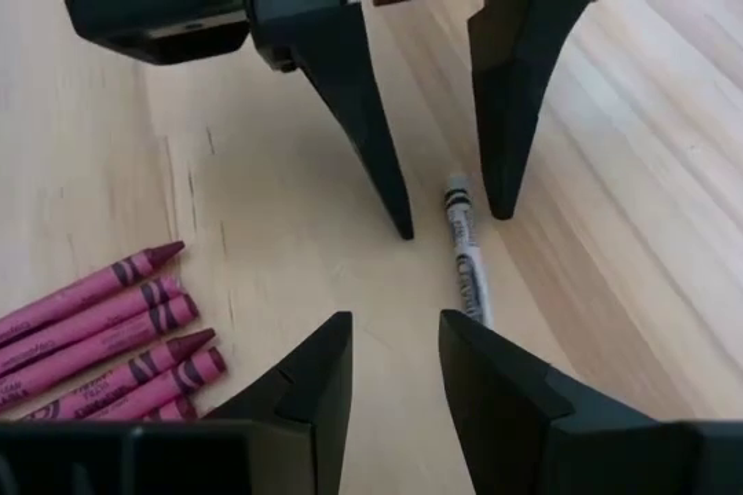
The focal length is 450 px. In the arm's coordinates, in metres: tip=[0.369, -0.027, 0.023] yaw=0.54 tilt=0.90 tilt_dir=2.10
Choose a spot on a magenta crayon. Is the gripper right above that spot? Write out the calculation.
Magenta crayon: pixel (131, 334)
Going straight down, the gripper lands at: (391, 363)
Offset right in the image ~ -0.076 m
Offset up in the image ~ 0.005 m
Image right, in the arm's axes = (cos(yaw), sin(yaw)) = (cos(0.54), sin(0.54)) = (0.858, 0.514)
Image up, in the arm's axes = (-sin(yaw), cos(yaw)) = (-0.514, 0.858)
Move = offset right * image right + offset up * image up = -0.076 * (0.858, 0.514) + 0.005 * (-0.514, 0.858) = (-0.068, -0.035) m
Goal = tip + move = (0.369, -0.027) + (-0.068, -0.035) = (0.301, -0.062) m
Length of the move = sqrt((-0.068)**2 + (-0.035)**2) = 0.076 m
Lined up (within 0.02 m)? 0.076 >= 0.02, so no
